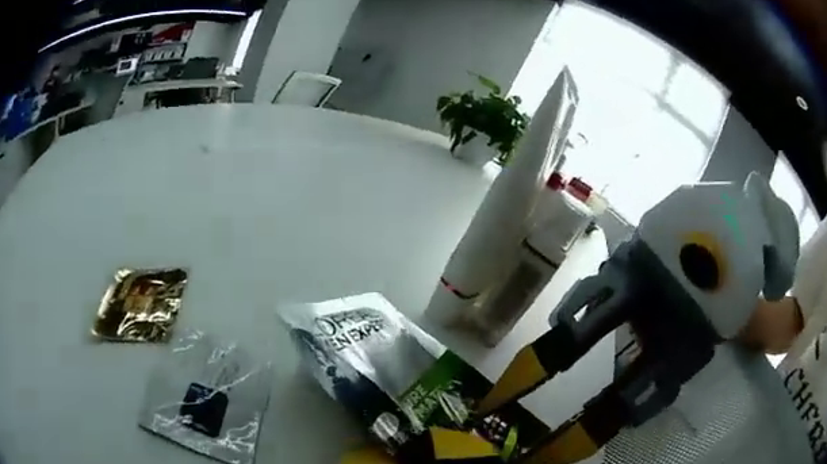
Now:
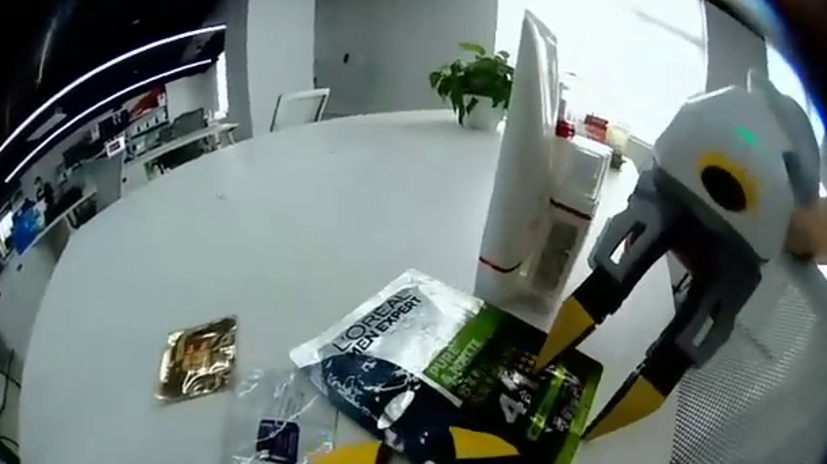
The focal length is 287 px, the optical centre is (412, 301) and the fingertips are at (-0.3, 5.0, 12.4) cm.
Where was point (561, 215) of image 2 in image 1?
[530, 258]
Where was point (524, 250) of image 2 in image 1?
[486, 282]
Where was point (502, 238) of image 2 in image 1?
[469, 266]
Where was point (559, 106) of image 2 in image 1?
[559, 160]
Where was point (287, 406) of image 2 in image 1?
[221, 375]
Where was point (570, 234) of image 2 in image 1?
[534, 277]
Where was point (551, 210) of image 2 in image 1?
[522, 251]
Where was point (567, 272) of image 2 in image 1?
[522, 311]
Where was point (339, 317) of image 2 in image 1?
[293, 302]
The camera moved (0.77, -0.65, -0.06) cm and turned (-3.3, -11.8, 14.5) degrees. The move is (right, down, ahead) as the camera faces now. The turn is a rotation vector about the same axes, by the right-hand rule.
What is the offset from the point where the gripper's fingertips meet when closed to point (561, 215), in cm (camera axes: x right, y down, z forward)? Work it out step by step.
Match in image 1: (530, 258)
Lens distortion: too large to triangulate
Depth by eye ≈ 14.6 cm
Right of the camera ≈ 8.7 cm
Down from the camera ≈ -5.0 cm
Offset = (right, down, depth) − fingertips = (8.7, -5.0, 14.6) − (-0.3, 5.0, 12.4) = (9.0, -10.0, 2.2) cm
Would the fingertips close on that exact spot? no
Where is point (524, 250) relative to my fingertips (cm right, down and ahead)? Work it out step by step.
Match in image 1: (486, 282)
Lens distortion: too large to triangulate
Depth by eye ≈ 16.7 cm
Right of the camera ≈ 7.0 cm
Down from the camera ≈ -3.1 cm
Offset = (right, down, depth) − fingertips = (7.0, -3.1, 16.7) − (-0.3, 5.0, 12.4) = (7.3, -8.1, 4.3) cm
Would the fingertips close on that exact spot? no
